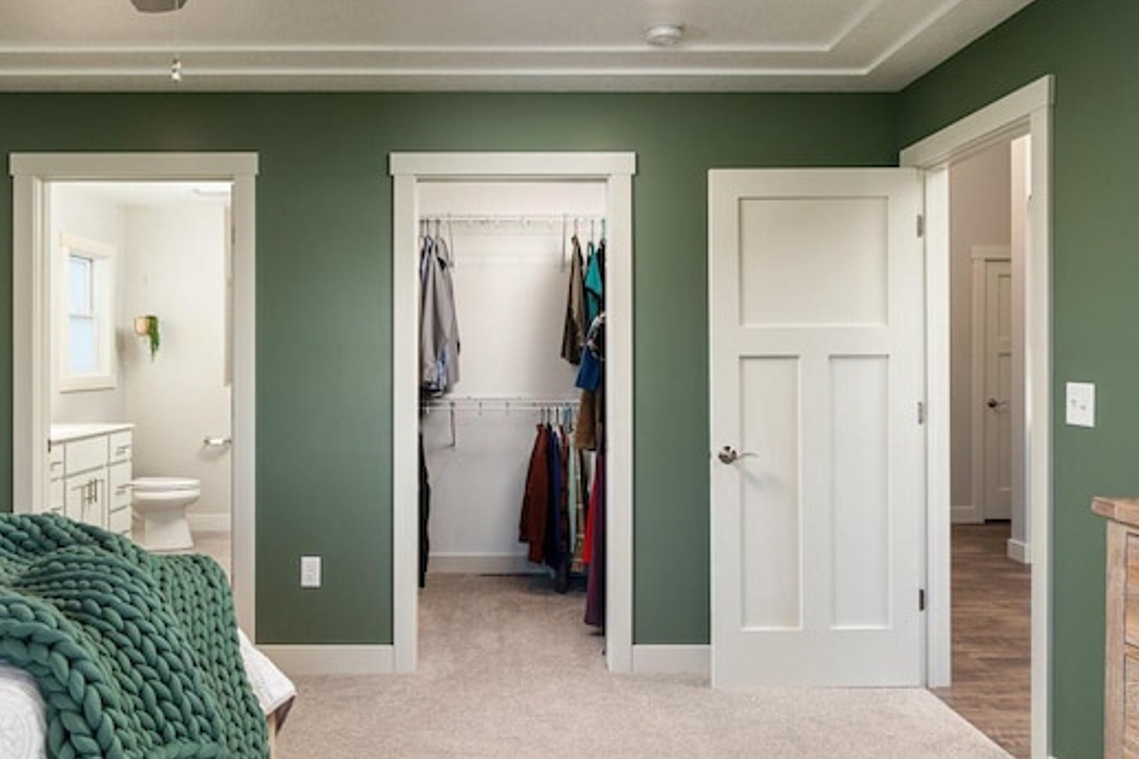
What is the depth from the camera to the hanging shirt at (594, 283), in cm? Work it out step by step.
Edge pixels: (589, 242), (589, 323)
Actual size across the view ≈ 42.0 cm
Size in the image = 323 − 242 = 81 px
Focal length ≈ 940 px
Distance from the camera = focal length × actual size ÷ size in the image = 940 × 42.0 ÷ 81 = 487.4 cm
